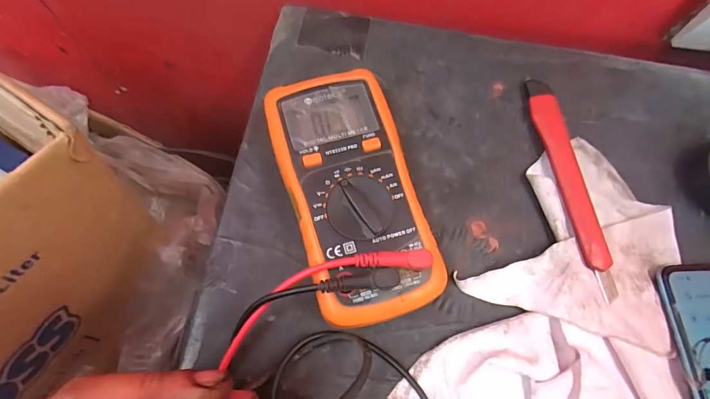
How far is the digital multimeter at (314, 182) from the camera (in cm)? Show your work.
Opposite edges: (320, 76), (392, 319)
Actual size across the line of sight ~ 14.2 cm
Size in the image = sqrt((392 - 320)**2 + (319 - 76)**2) = 253 px
Focal length ~ 380 px
Depth = focal length * actual size / size in the image = 380 * 14.2 / 253 = 21.3 cm
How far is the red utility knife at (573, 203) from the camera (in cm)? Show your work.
Opposite edges: (533, 79), (613, 300)
Actual size across the line of sight ~ 14.4 cm
Size in the image = sqrt((613 - 533)**2 + (300 - 79)**2) = 235 px
Depth = focal length * actual size / size in the image = 380 * 14.4 / 235 = 23.3 cm
